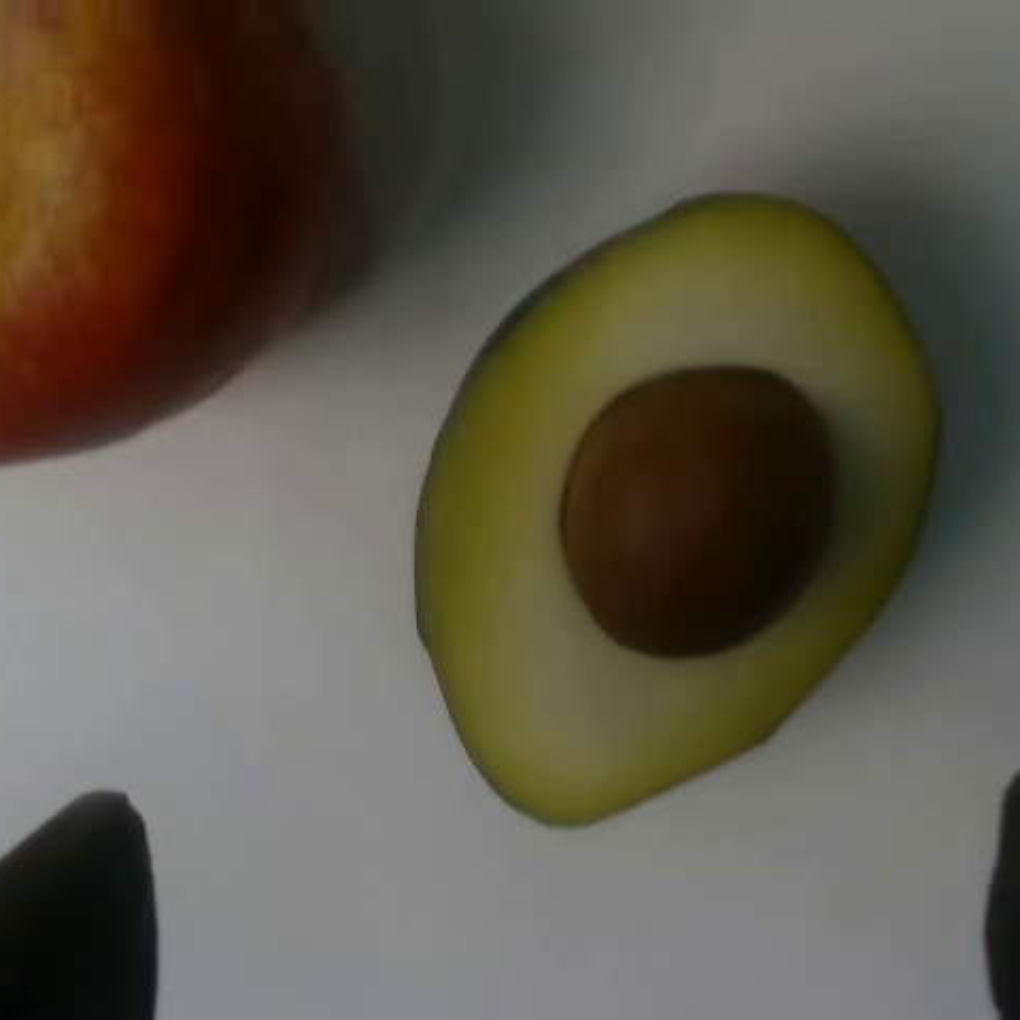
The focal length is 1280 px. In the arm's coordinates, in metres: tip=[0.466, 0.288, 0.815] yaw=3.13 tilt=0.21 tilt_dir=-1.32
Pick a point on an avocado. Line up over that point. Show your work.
Avocado: at (687, 500)
Going straight down, the gripper lands at: (573, 664)
Gap right in the picture ≈ 0.014 m
Gap up in the picture ≈ 0.025 m
Picture right, in the arm's axes = (cos(yaw), sin(yaw)) = (cos(3.13), sin(3.13)) = (-1.000, 0.012)
Picture up, in the arm's axes = (-sin(yaw), cos(yaw)) = (-0.012, -1.000)
Move = gap right · picture right + gap up · picture up = 0.014 · (-1.000, 0.012) + 0.025 · (-0.012, -1.000) = (-0.014, -0.025) m
Target = tip + move = (0.466, 0.288) + (-0.014, -0.025) = (0.452, 0.263) m
Distance to move = √((-0.014)² + (-0.025)²) = 0.029 m
Lined up before the move (within 0.02 m)? 0.029 ≥ 0.02, so no
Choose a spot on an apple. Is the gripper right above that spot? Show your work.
Apple: at (60, 211)
Going straight down, the gripper lands at: (573, 664)
Gap right in the picture ≈ -0.054 m
Gap up in the picture ≈ 0.058 m
Picture right, in the arm's axes = (cos(yaw), sin(yaw)) = (cos(3.13), sin(3.13)) = (-1.000, 0.012)
Picture up, in the arm's axes = (-sin(yaw), cos(yaw)) = (-0.012, -1.000)
Move = gap right · picture right + gap up · picture up = -0.054 · (-1.000, 0.012) + 0.058 · (-0.012, -1.000) = (0.053, -0.059) m
Target = tip + move = (0.466, 0.288) + (0.053, -0.059) = (0.519, 0.229) m
Distance to move = √(0.053² + (-0.059)²) = 0.079 m
Lined up (within 0.02 m)? 0.079 ≥ 0.02, so no
